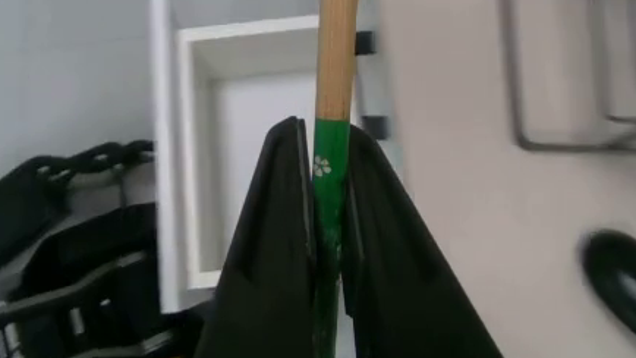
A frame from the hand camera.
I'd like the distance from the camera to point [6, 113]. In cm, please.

Its depth is about 109.7 cm.

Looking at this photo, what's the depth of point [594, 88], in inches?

I'd estimate 11.9 in.

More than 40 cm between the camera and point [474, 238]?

Nope.

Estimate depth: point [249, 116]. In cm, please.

That's 68.9 cm.

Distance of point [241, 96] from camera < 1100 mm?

Yep.

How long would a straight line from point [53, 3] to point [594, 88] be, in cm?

Approximately 124.6 cm.

